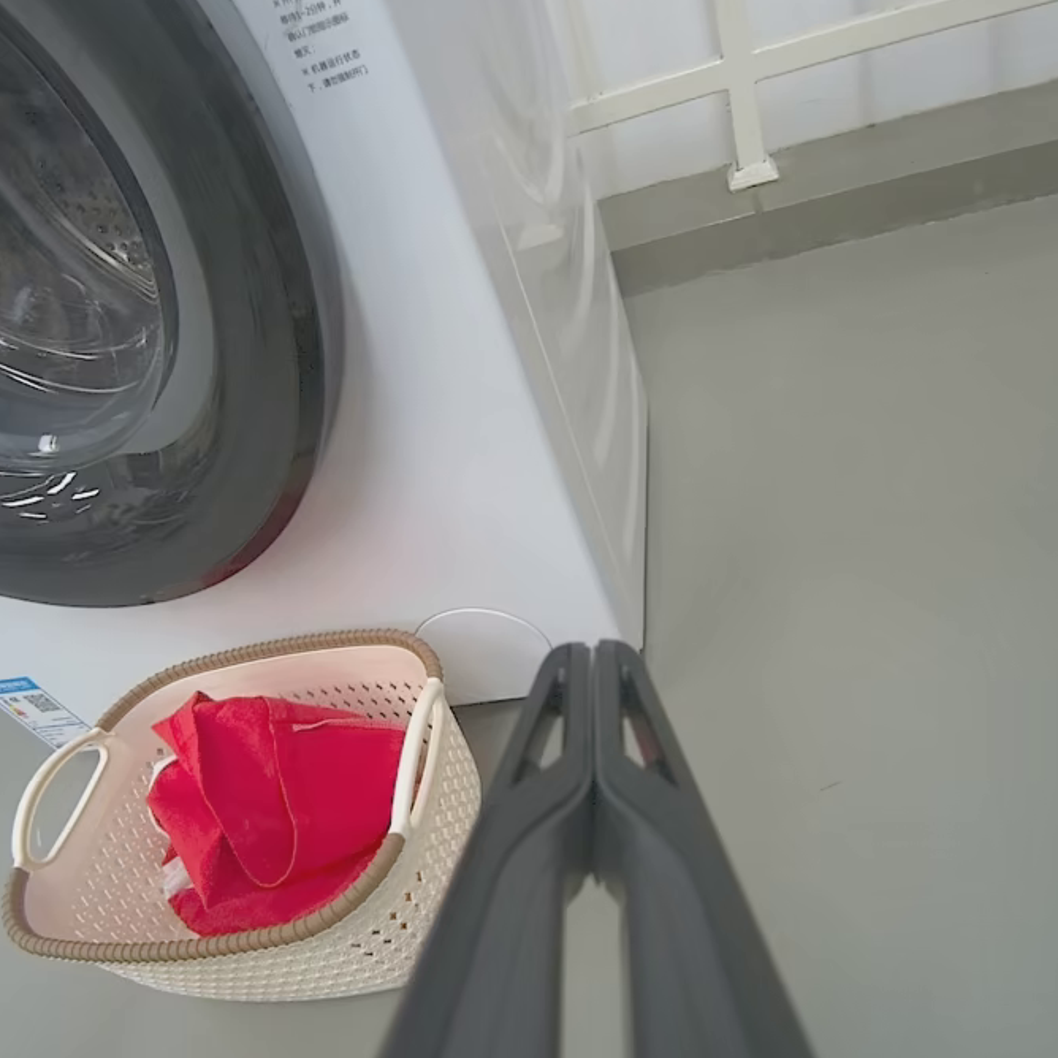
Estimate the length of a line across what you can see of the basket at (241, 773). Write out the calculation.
Physical span ≈ 25.7 cm
Edge pixels: (241, 650), (241, 1000)
Span in the image = 1000 - 650 = 350 px
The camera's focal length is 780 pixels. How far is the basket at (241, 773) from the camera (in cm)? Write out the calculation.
Depth = focal length × physical span / span in the image = 780 × 25.7 / 350 = 57.3 cm
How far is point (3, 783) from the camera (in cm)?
84.1
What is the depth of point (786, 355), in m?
0.982
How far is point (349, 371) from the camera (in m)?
0.452
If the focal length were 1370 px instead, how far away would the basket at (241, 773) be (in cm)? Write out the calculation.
Depth = focal length × physical span / span in the image = 1370 × 25.7 / 350 = 100.6 cm
